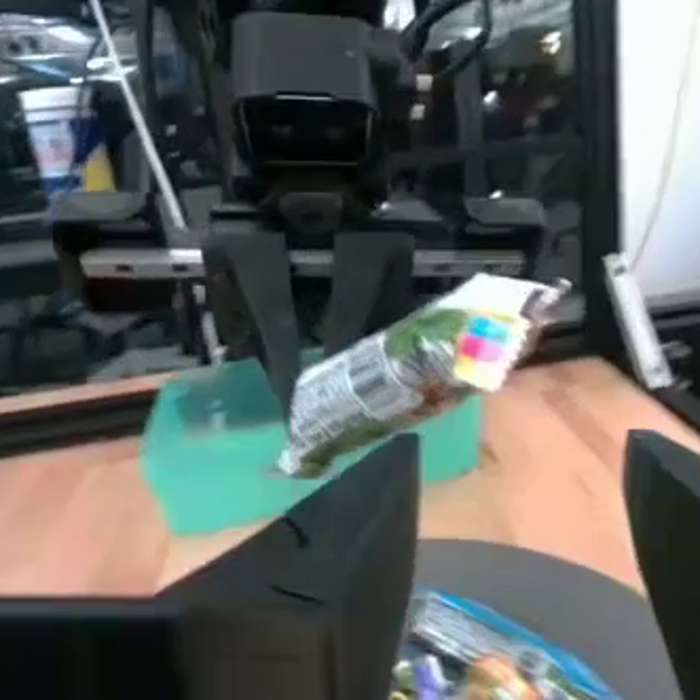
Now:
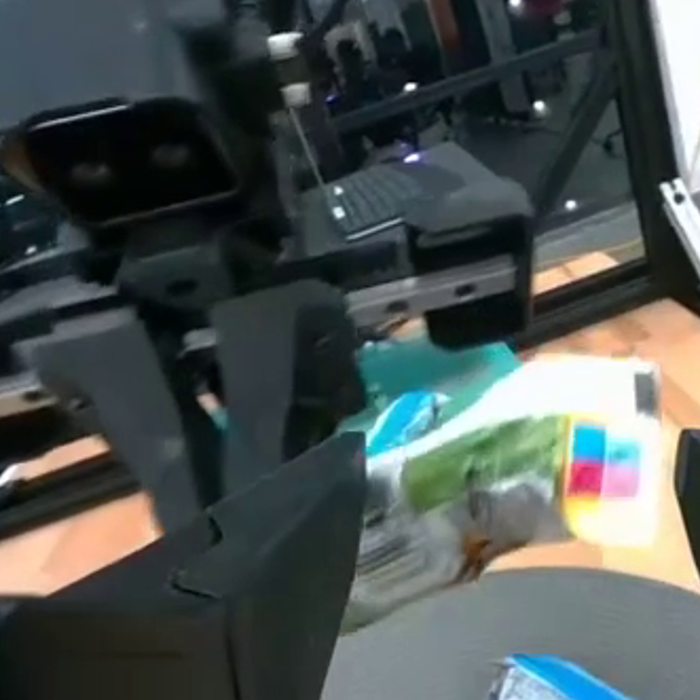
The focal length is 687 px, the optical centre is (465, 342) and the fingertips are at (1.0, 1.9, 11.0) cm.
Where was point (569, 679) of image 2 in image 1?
[482, 612]
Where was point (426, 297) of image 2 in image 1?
[463, 265]
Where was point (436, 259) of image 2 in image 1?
[474, 242]
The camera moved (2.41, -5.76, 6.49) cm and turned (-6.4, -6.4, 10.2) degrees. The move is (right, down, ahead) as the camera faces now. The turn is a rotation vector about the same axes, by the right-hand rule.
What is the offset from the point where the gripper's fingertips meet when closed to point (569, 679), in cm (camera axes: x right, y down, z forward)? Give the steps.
Match in image 1: (482, 612)
Lens distortion: small
With the camera's turn undone = (482, 612) rotated by (6.4, 6.4, -10.2) degrees = (597, 516)
Parallax in y = 516 − 679 = -163 px
Pixels from centre = 516 − 342 = 174 px
Depth = (focal length × move down − pixels from centre × move ahead) ÷ parallax = (687 × (-5.76) − 174 × 6.49) ÷ (-163) = (-3957.12 − 1129.26) ÷ (-163) = -5086.38 ÷ (-163) = 31.2 cm
Right of the camera = (x − centre x) × depth ÷ focal length = (569 − 465) × 31.2 ÷ 687 = 4.7 cm
Down from the camera = (y − centre y) × depth ÷ focal length = (679 − 342) × 31.2 ÷ 687 = 15.3 cm
Offset = (right, down, depth) − fingertips = (4.7, 15.3, 31.2) − (1.0, 1.9, 11.0) = (3.7, 13.4, 20.2) cm
Between the fingers? no
